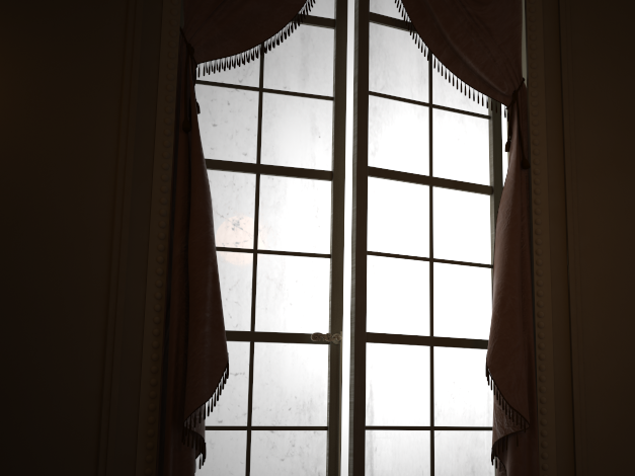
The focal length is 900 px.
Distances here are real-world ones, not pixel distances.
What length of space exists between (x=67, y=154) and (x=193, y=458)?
39.9 inches

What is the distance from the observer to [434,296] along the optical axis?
337cm

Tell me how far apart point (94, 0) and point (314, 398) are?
1.53 m

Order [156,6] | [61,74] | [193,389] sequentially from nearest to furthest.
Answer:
[193,389]
[61,74]
[156,6]

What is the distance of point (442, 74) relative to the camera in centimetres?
342

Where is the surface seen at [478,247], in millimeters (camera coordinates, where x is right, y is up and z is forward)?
(631, -37, 3486)

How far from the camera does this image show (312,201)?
3397mm

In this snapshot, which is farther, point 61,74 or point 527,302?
point 527,302

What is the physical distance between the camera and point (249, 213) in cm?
333

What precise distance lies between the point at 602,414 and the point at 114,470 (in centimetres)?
166

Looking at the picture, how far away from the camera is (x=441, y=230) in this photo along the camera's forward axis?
3.43m

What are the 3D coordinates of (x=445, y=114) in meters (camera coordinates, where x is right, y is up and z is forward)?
(0.51, 0.49, 3.55)

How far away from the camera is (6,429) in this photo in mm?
2649

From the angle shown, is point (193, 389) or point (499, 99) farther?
point (499, 99)

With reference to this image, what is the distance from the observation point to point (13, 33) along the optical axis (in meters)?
2.87

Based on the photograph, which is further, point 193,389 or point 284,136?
point 284,136

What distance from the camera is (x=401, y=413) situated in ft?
10.5

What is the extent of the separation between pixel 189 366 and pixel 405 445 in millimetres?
887

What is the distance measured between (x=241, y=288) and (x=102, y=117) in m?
0.75

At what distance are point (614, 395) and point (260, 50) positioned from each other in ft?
5.81

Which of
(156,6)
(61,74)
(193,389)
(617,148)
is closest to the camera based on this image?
(193,389)

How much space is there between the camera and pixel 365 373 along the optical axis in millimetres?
3171

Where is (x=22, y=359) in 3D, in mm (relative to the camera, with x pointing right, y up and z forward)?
(-845, -351, 2707)
